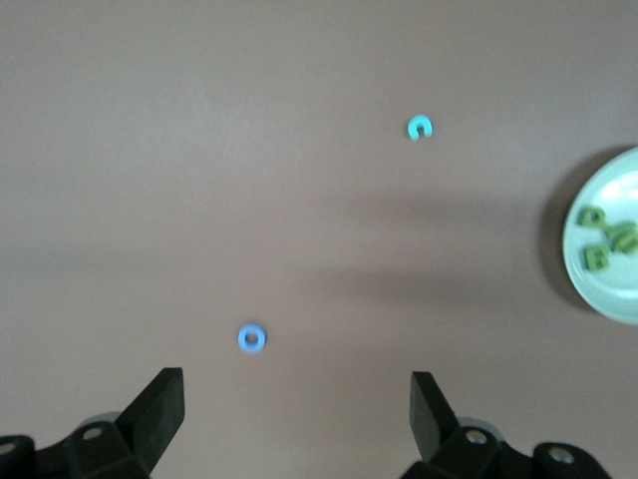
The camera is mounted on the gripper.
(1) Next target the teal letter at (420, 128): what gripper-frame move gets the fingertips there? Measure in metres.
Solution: 0.117 metres to the right, 0.165 metres up and 0.274 metres forward, relative to the hand.
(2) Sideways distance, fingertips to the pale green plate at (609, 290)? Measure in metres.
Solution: 0.342 metres to the right.
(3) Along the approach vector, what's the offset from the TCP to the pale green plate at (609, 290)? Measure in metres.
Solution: I'd say 0.278 metres.
